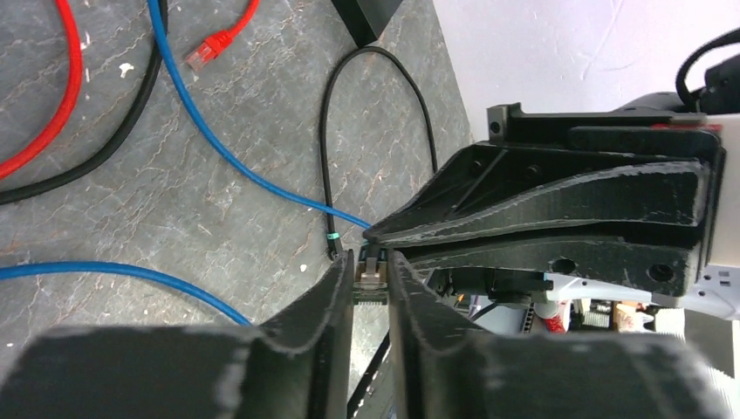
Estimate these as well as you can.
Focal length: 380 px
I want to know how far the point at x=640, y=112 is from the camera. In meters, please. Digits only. 0.156
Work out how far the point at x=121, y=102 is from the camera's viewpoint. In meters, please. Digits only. 0.235
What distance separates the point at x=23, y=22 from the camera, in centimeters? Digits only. 20.0
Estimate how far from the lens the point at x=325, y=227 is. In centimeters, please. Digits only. 37.7
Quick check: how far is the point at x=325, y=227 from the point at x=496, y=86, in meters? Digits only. 0.465
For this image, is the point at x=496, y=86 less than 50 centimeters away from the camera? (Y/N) N
